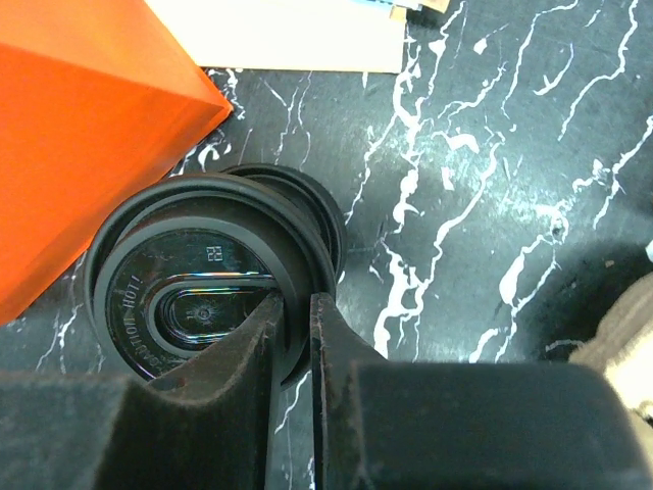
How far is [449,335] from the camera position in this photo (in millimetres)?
246

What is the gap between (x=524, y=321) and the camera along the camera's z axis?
23.9 cm

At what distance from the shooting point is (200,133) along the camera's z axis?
0.237 meters

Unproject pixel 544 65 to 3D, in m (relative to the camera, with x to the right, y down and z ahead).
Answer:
(0.108, -0.089, 0.221)

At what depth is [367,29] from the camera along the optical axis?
0.229 m

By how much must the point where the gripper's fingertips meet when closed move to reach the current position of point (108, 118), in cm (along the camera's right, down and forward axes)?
(-6.6, -6.4, 0.6)

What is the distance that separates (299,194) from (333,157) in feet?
0.167

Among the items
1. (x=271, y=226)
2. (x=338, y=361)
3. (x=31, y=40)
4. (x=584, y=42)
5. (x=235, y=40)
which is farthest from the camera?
(x=235, y=40)

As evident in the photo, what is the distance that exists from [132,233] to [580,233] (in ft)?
0.696

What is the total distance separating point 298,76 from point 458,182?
4.07 inches

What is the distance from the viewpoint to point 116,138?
17.2cm

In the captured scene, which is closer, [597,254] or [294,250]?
[294,250]

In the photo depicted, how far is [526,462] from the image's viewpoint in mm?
30

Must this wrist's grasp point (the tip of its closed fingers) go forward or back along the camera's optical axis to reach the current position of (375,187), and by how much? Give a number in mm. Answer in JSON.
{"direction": "forward", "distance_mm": 93}

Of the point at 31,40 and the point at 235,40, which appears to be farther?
the point at 235,40

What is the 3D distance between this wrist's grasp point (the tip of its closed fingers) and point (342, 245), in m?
0.081

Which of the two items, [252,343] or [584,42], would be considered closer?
[252,343]

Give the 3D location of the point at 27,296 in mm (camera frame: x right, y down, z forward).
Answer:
(-187, 32, 269)

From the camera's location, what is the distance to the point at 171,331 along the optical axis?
0.511 feet

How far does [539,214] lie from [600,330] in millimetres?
66

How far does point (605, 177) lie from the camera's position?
0.733 ft

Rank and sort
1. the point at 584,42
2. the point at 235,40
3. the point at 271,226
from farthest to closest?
1. the point at 235,40
2. the point at 584,42
3. the point at 271,226

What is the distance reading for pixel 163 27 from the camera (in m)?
0.234

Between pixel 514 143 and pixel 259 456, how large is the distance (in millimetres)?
197

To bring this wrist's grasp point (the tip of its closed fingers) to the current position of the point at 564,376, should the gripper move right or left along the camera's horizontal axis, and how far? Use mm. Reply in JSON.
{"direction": "right", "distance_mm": 29}

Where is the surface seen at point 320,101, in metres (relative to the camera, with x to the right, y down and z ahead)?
(-0.003, -0.078, 0.241)

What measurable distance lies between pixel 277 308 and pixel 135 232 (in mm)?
53
